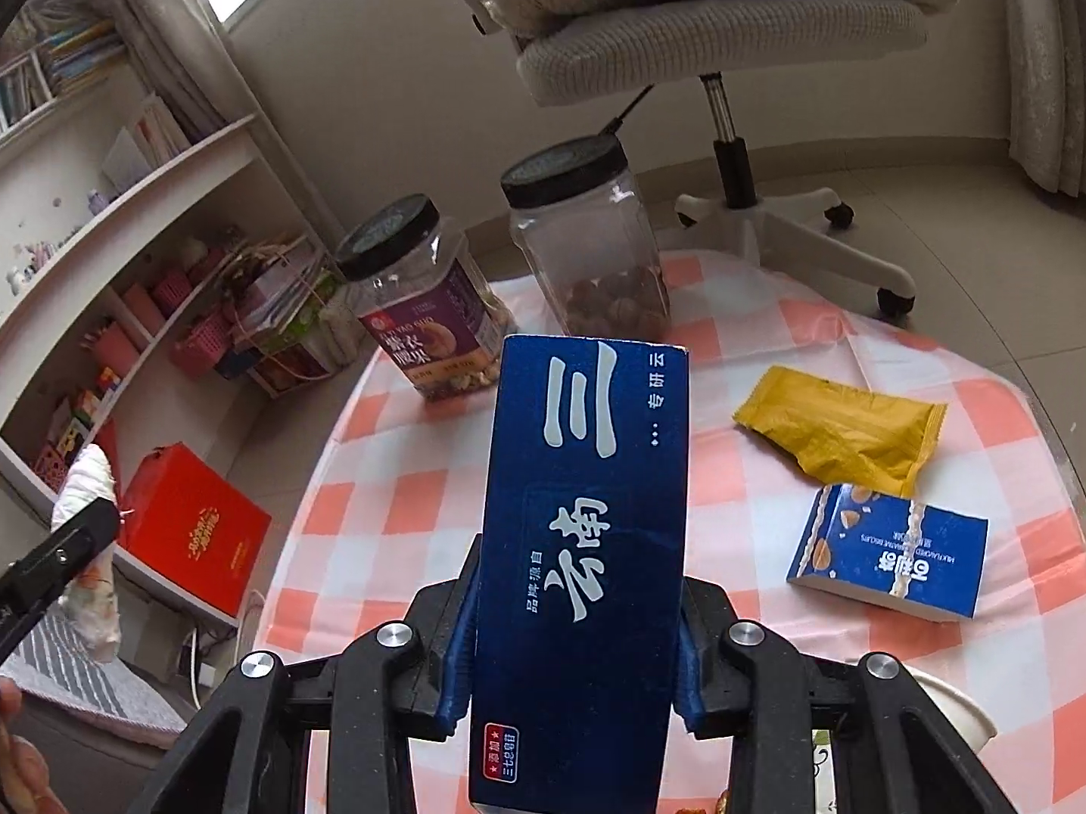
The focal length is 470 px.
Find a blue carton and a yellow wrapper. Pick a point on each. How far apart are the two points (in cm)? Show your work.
Blue carton: at (583, 544), depth ~ 8.7 cm
Yellow wrapper: at (844, 434), depth ~ 23.8 cm
Gap in the image plane ~ 15.6 cm
Depth gap = 23.8 - 8.7 = 15.1 cm
Total distance = sqrt(gap in the image plane**2 + depth gap**2) = sqrt(15.6**2 + 15.1**2) = 21.7 cm
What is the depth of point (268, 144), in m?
0.862
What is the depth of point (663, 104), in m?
0.917
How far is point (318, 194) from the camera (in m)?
0.993
